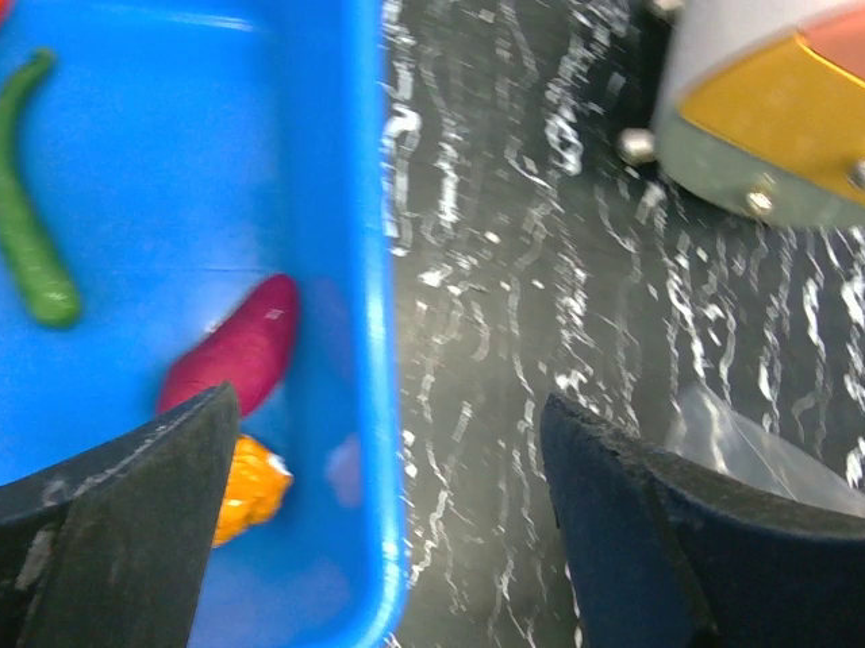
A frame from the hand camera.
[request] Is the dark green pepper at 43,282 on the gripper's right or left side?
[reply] left
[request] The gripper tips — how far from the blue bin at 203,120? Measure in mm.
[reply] 284
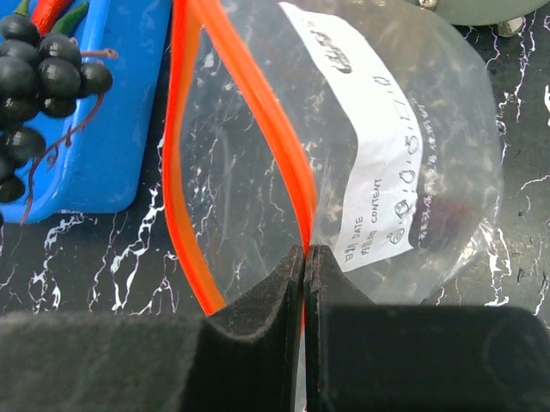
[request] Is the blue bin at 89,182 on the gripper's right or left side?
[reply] left
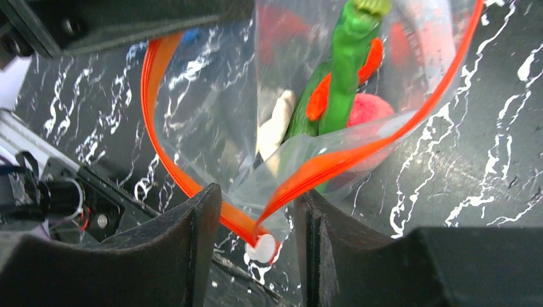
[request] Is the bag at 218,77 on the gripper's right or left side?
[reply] left
